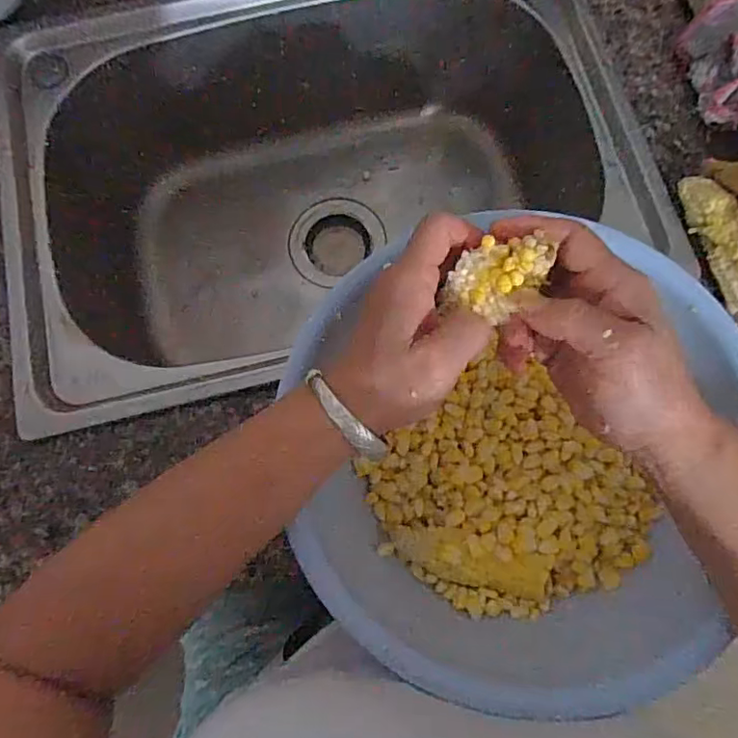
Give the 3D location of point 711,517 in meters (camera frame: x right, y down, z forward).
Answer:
(0.161, 0.070, 0.267)

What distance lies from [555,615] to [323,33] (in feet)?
1.922

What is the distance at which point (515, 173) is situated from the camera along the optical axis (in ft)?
2.055

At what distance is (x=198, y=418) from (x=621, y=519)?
303 mm

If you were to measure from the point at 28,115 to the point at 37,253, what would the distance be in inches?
5.26

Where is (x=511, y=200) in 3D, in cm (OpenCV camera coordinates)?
(16.2, -19.2, 64.0)

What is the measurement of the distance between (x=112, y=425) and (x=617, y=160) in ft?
1.489

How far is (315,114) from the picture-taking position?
63.6 cm

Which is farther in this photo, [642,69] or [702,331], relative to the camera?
[642,69]

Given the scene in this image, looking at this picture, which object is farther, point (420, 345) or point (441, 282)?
point (441, 282)

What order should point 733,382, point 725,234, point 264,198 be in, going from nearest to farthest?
point 733,382
point 725,234
point 264,198

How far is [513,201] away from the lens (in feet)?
2.093

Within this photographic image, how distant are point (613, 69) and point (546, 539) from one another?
39.6 cm

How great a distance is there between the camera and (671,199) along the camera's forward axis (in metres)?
0.445

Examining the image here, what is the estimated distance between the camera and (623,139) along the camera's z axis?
1.530 ft

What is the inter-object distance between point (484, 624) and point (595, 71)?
449 mm

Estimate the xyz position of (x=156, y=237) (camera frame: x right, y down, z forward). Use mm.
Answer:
(-228, -142, 604)

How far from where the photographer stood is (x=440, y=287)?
0.291 m

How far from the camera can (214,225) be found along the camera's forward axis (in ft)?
2.073

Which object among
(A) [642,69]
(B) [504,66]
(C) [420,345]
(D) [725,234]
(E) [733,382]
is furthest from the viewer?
(B) [504,66]

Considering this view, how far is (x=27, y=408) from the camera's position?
41.8 centimetres

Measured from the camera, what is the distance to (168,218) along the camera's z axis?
0.608 meters
